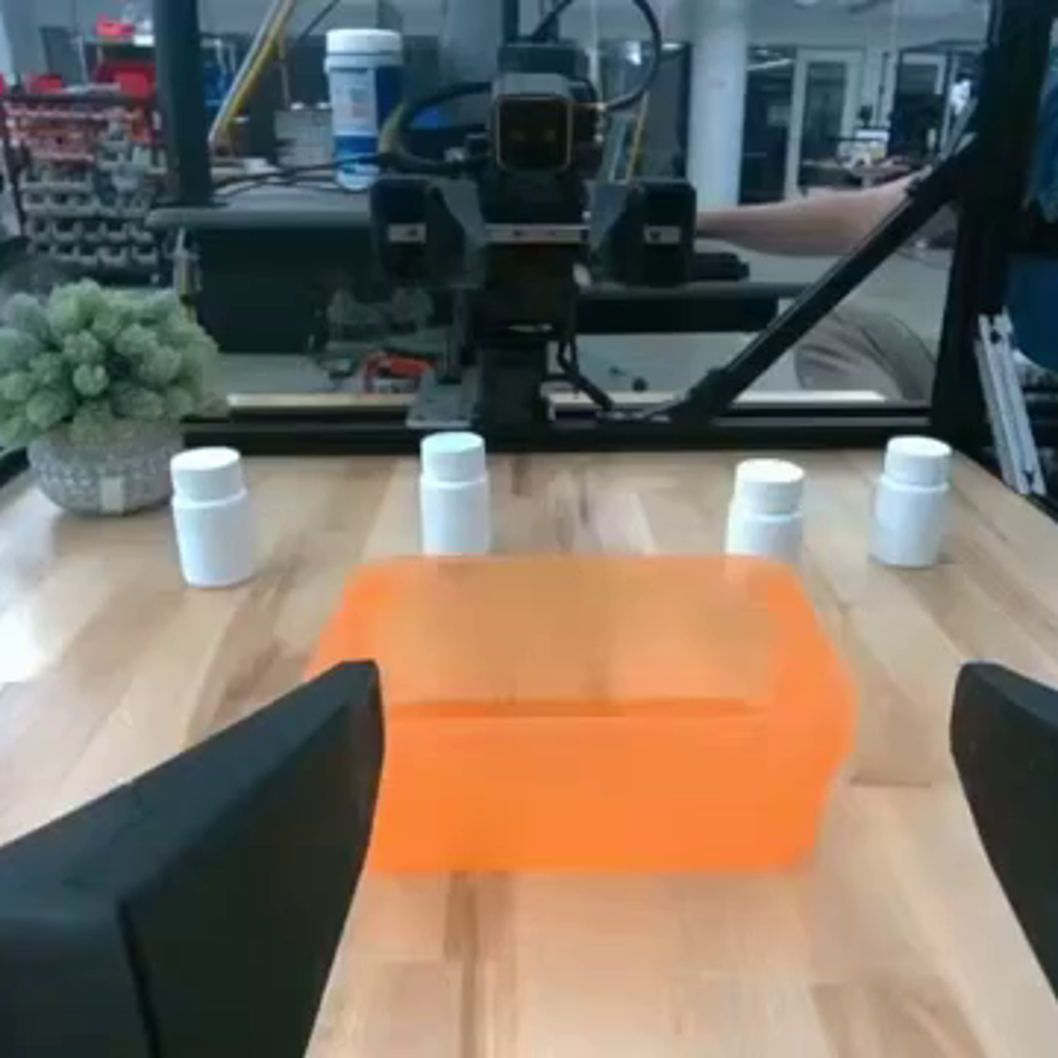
> If the robot grabbed at the view's centre and missed the bottle seen at (216, 539), on which side of the bottle seen at (216, 539) did that attempt land, right or left?
Right.
> Suppose the image is cut down the middle and the two halves trade places. Would the bottle seen at (216, 539) then sit in the right-hand half?
Yes.
